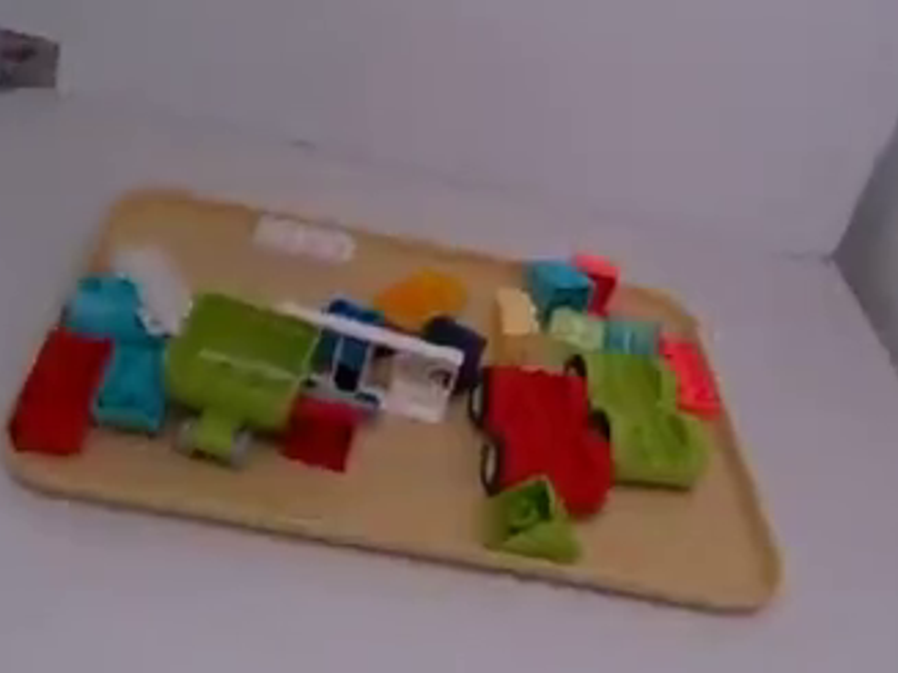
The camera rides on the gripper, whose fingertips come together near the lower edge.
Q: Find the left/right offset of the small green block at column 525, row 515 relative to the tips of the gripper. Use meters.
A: Roughly 0.049m right.
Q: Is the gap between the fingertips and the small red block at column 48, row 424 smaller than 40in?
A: Yes
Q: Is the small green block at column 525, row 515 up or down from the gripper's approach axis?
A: Go down.
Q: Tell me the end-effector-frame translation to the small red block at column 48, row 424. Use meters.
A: It's 0.168m left, 0.209m down and 0.332m forward.
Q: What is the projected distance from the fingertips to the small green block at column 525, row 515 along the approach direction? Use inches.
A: About 13.0in.
